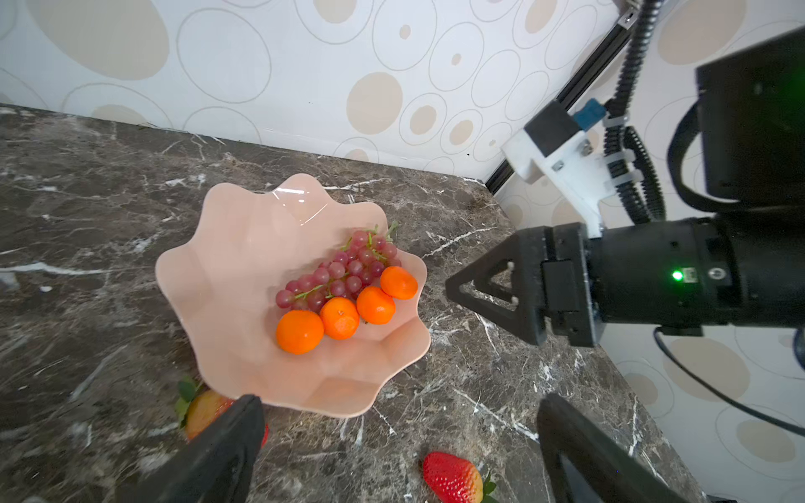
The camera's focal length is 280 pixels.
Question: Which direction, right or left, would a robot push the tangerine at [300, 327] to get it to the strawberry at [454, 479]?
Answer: right

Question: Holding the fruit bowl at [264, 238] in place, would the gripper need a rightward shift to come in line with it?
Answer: no

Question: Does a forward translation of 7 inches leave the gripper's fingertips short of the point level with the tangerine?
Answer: no

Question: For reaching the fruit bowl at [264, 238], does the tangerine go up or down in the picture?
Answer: up

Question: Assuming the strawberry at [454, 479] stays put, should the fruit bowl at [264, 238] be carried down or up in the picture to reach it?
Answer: down

